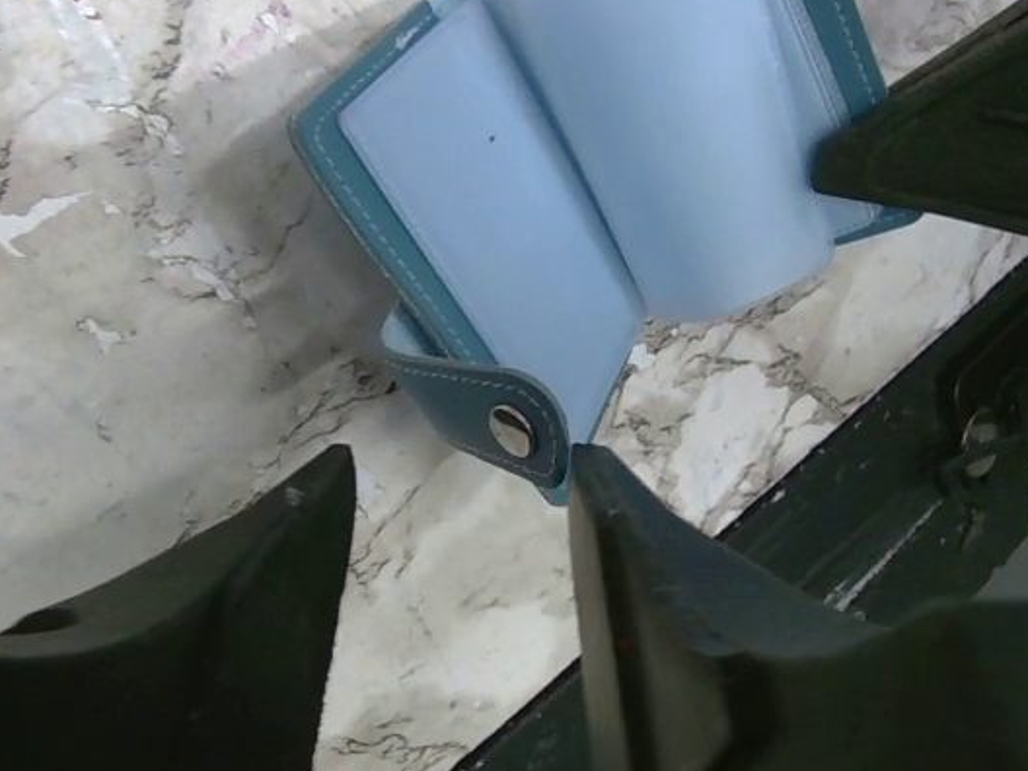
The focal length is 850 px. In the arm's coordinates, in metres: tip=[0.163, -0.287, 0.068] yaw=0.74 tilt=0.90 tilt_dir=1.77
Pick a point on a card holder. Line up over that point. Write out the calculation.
Card holder: pixel (565, 133)
Where the gripper would land: (329, 407)
Offset right in the image ≈ 0.049 m
Offset up in the image ≈ 0.064 m
Image right, in the arm's axes = (cos(yaw), sin(yaw)) = (cos(0.74), sin(0.74)) = (0.738, 0.674)
Image up, in the arm's axes = (-sin(yaw), cos(yaw)) = (-0.674, 0.738)
Move = offset right × image right + offset up × image up = 0.049 × (0.738, 0.674) + 0.064 × (-0.674, 0.738) = (-0.007, 0.080) m
Target = tip + move = (0.163, -0.287) + (-0.007, 0.080) = (0.156, -0.207) m
Length of the move = √((-0.007)² + 0.080²) = 0.080 m
Lined up before the move (within 0.02 m)? 0.080 ≥ 0.02, so no
